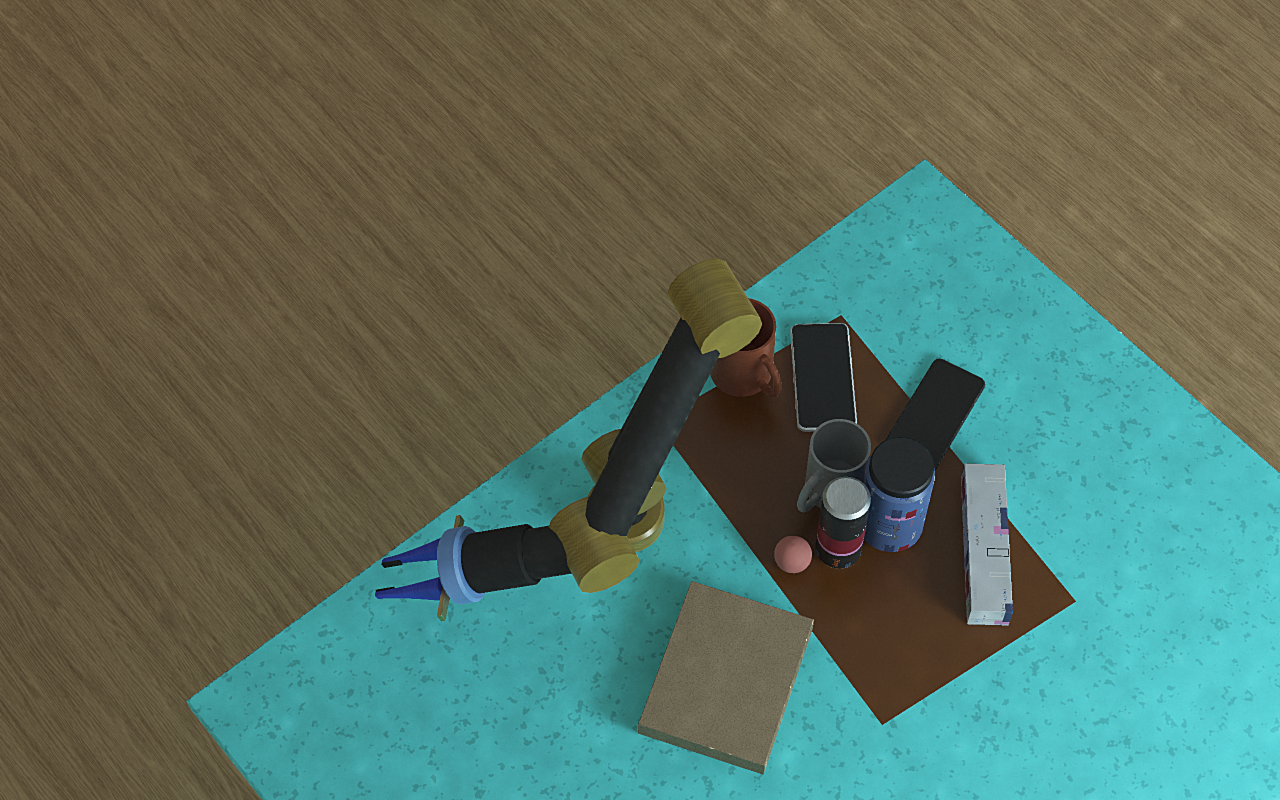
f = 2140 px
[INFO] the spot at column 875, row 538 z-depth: 8 ft
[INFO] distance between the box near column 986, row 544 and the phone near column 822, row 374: 1 ft
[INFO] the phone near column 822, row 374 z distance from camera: 8 ft
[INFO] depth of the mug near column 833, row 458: 8 ft
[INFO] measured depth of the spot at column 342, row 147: 11 ft
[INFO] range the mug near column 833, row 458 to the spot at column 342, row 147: 4 ft
